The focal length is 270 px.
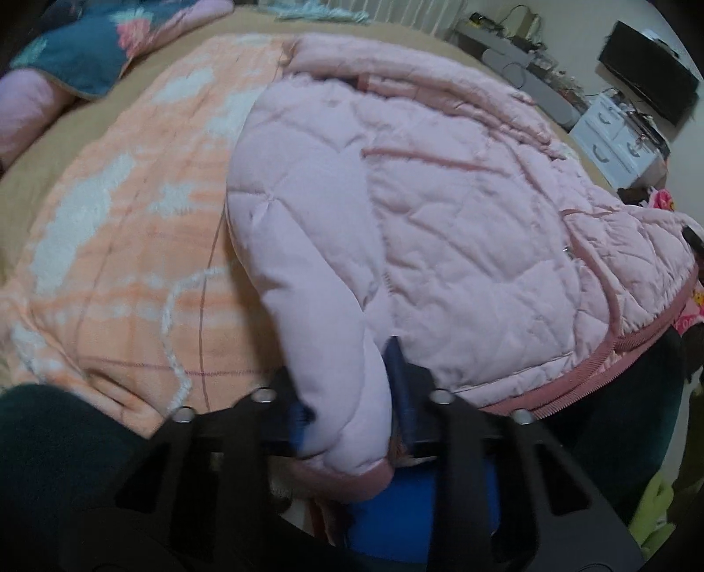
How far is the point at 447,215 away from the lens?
6.08 inches

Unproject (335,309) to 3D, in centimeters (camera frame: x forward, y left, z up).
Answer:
(9.8, 0.6, -1.1)

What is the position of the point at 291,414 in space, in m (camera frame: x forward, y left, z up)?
(0.073, 0.018, -0.041)

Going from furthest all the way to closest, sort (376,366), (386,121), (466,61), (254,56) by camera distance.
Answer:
(466,61)
(254,56)
(386,121)
(376,366)

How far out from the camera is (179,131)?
7.71 inches

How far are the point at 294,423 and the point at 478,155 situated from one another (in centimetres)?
25.5

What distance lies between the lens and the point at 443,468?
0.051 m

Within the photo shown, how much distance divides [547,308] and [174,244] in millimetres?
235

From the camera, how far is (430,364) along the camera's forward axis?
4.68 inches

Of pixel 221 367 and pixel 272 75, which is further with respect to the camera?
pixel 272 75

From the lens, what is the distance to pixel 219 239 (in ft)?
0.487

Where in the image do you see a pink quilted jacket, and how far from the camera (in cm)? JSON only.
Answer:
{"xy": [462, 211], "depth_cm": 15.9}

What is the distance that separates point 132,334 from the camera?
105mm

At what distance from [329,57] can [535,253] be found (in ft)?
0.994

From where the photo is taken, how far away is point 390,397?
0.090 meters

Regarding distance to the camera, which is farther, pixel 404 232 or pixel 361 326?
pixel 404 232

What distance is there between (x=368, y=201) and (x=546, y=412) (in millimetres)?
175

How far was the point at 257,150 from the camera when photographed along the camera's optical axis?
145 millimetres
